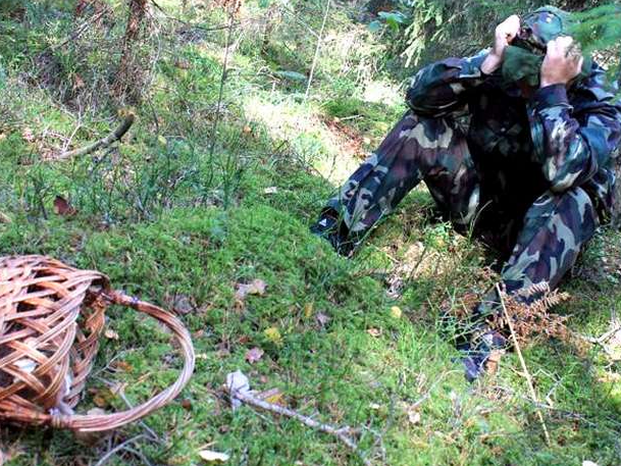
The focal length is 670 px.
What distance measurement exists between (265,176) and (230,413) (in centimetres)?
206

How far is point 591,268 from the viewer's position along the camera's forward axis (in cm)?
374

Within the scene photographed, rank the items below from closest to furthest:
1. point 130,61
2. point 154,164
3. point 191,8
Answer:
point 154,164 → point 130,61 → point 191,8

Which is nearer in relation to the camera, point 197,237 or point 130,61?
point 197,237

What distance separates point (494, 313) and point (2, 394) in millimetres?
1990

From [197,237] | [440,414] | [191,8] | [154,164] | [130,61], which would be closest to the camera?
[440,414]

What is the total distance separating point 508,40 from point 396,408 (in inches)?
74.6

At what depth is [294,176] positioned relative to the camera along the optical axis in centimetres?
424

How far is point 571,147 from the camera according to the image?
2989 millimetres

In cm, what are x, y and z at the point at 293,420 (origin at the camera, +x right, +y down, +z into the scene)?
(-6, 63, 228)

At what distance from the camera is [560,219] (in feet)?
10.2

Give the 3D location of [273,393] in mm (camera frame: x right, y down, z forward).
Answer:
(-130, 575, 2423)

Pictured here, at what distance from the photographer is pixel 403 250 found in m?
3.67

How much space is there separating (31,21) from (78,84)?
0.79 m

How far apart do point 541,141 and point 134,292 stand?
1928 mm

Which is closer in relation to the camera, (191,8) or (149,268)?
(149,268)

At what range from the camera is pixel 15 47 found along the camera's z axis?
452cm

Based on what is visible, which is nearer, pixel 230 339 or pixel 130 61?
pixel 230 339

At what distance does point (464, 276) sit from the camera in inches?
129

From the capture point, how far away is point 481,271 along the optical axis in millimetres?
3048

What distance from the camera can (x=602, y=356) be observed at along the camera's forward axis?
320 centimetres

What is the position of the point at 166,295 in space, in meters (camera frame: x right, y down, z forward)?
(-0.56, 0.24, 2.66)

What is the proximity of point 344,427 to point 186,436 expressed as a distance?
0.54m
